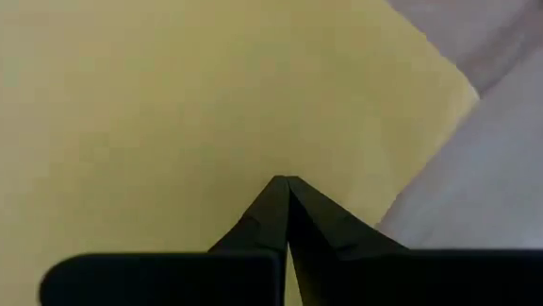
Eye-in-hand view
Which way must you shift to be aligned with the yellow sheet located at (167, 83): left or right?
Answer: In this image, the yellow sheet located at (167, 83) sits on the gripper's left.
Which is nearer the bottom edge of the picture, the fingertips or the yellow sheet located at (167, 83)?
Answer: The fingertips are closer to the bottom edge than the yellow sheet located at (167, 83).
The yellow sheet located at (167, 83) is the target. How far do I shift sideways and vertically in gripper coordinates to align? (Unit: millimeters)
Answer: To line the gripper up with the yellow sheet located at (167, 83) in its own frame, it should move 45 mm to the left and 36 mm up.
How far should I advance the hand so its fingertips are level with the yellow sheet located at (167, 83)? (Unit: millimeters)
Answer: Counting only the direction the gripper points, the yellow sheet located at (167, 83) is ahead of the jaw tips by 16 mm.
